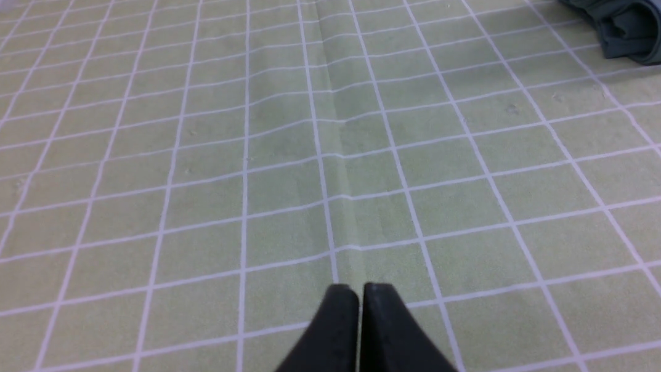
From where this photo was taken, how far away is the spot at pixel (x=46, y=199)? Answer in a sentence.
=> It's about 14.0 in away.
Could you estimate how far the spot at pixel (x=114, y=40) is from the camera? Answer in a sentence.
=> Its depth is about 20.2 in.
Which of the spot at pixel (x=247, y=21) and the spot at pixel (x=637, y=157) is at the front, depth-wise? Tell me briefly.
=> Looks like the spot at pixel (x=637, y=157).
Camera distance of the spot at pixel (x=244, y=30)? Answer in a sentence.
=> I'd say 19.4 in.
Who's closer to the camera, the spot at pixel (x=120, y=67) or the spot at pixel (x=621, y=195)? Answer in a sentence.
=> The spot at pixel (x=621, y=195) is nearer the lens.
